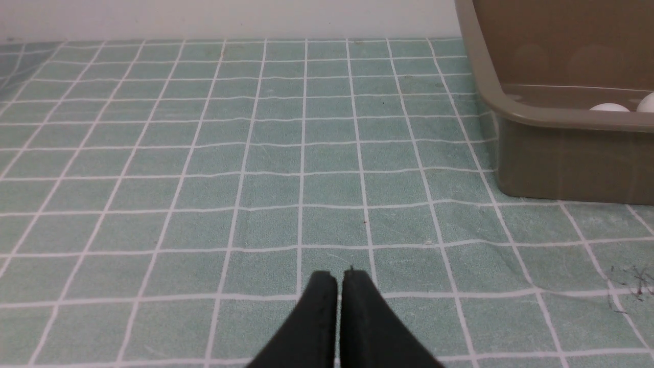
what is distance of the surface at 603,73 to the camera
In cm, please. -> 45.7 cm
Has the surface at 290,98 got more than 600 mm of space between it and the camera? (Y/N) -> N
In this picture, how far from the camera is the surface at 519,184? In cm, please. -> 32.9 cm
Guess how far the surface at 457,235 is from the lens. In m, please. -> 0.312 m
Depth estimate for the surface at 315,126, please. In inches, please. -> 16.4 in
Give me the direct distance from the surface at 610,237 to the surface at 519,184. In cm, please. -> 6.7 cm
